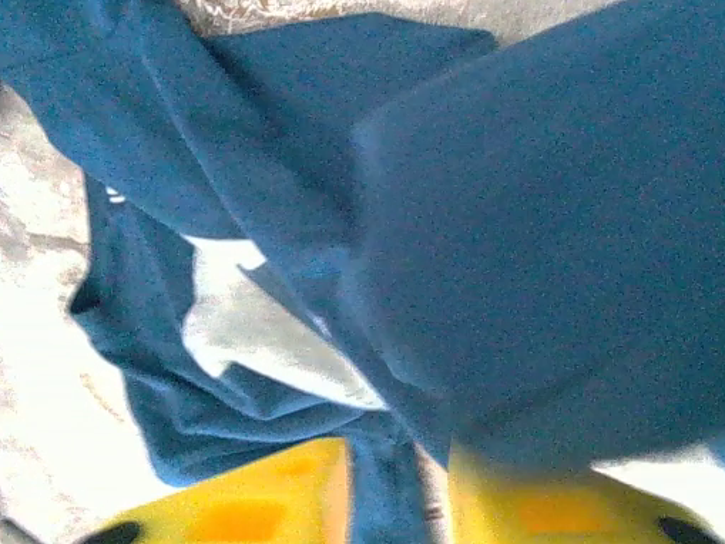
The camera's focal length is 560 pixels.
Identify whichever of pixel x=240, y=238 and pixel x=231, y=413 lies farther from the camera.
pixel x=231, y=413
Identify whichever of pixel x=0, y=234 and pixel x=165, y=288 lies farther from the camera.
pixel x=0, y=234
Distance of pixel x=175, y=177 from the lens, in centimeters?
27.3 centimeters
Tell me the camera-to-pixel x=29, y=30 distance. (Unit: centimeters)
29.0 centimeters
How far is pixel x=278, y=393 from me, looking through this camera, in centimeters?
26.0 centimeters
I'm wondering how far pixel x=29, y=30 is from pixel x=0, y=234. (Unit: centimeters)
26.5 centimeters
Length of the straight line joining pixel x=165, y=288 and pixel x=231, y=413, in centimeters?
7.8 centimeters
